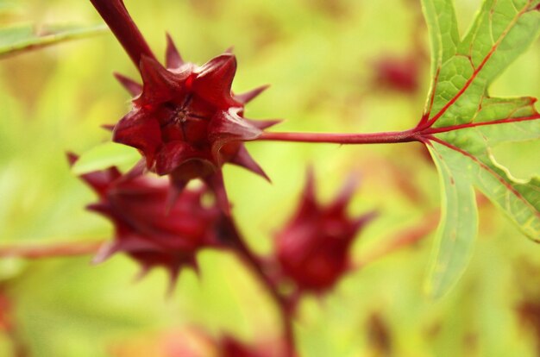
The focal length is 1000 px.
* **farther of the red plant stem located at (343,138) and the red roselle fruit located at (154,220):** The red roselle fruit
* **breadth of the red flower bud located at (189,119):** 0.031 meters
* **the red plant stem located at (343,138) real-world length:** 0.036 meters
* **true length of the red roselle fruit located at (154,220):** 0.049 meters
